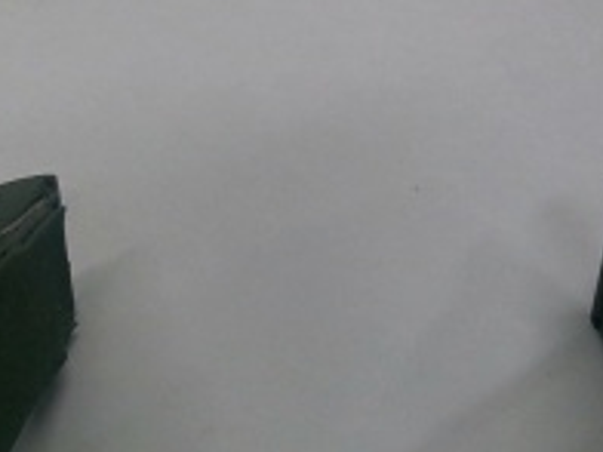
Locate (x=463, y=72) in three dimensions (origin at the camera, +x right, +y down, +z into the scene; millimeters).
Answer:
(33, -31, 136)

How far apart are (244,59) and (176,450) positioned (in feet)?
0.258

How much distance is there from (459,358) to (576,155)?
1.92 inches

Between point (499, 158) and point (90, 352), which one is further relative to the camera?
point (499, 158)

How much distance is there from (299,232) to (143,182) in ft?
0.096

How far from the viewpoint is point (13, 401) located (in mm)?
74

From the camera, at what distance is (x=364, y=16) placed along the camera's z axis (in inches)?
5.71

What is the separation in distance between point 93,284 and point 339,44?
0.071m

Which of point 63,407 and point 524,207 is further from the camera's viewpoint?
point 524,207

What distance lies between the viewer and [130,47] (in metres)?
0.137

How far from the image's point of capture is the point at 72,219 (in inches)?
4.41

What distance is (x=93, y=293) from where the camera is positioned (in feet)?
0.343

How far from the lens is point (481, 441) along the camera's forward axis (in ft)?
0.306

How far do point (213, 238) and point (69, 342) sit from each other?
28mm

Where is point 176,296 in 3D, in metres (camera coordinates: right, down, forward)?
(-0.020, 0.011, 0.105)

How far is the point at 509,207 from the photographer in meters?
0.117

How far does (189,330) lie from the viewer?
0.101 m

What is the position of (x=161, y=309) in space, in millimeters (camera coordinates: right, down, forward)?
(-22, 13, 103)

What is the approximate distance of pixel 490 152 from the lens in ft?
0.406

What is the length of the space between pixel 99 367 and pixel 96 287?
0.014m
